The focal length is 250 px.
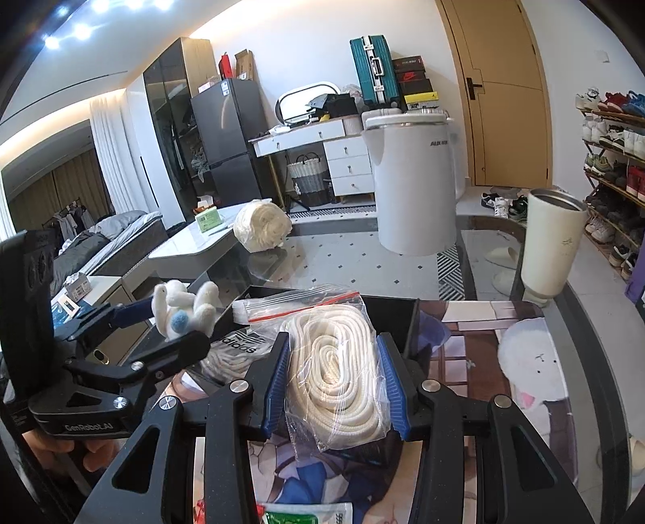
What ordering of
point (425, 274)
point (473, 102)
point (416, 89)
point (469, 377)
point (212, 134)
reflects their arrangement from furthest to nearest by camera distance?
point (212, 134)
point (473, 102)
point (416, 89)
point (425, 274)
point (469, 377)

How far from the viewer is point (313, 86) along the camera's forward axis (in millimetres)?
1767

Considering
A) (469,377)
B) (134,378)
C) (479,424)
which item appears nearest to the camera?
(479,424)

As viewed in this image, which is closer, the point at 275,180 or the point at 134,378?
the point at 134,378

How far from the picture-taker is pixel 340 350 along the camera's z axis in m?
0.121

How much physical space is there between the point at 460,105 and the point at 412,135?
82.54 inches

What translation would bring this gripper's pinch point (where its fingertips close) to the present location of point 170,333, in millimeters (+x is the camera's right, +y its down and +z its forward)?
(-110, 0, 6)

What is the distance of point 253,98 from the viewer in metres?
1.864

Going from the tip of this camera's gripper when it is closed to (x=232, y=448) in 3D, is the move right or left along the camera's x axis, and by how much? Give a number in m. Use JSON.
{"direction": "left", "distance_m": 0.027}

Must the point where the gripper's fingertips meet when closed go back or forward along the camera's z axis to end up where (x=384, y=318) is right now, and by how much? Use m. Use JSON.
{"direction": "forward", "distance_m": 0.080}

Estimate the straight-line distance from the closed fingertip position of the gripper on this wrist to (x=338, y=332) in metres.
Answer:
0.008

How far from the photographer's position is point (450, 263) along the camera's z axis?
35.2cm

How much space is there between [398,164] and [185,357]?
1.116 ft

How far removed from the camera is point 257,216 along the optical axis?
492mm

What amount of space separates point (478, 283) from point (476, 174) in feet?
7.273

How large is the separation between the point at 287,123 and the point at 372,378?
243.3 centimetres

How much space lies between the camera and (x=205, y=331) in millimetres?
130

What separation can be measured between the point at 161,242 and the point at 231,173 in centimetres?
93.8

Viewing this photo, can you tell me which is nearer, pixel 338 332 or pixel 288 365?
pixel 288 365

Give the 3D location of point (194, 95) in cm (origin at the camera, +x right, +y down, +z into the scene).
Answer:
(-139.4, -183.1, 164.4)

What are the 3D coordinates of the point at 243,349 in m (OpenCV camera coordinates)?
(-0.071, 0.055, 0.180)

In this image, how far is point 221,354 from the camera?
0.172 meters

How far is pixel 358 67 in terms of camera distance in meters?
1.316

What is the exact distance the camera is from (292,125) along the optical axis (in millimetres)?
1833

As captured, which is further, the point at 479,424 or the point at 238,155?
the point at 238,155

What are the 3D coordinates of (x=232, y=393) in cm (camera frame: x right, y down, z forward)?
(-3.4, 3.8, 7.2)

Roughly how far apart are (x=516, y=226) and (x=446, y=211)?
21.1cm
